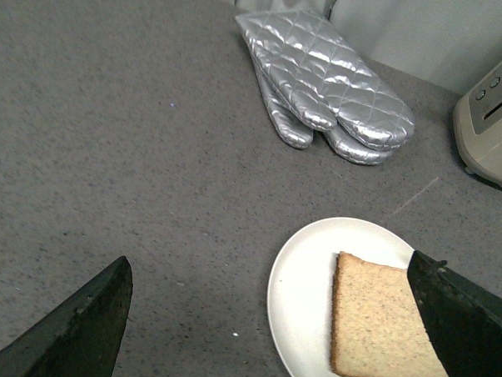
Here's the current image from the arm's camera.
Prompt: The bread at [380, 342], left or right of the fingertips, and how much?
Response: Right 11.5 cm

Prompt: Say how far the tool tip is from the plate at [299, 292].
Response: 22.3 cm

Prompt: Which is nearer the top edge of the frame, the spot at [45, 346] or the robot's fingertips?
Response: The robot's fingertips

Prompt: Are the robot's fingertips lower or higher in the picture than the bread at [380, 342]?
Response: Higher

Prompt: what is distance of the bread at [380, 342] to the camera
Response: 28.4 cm

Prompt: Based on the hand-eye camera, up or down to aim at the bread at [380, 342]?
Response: Down

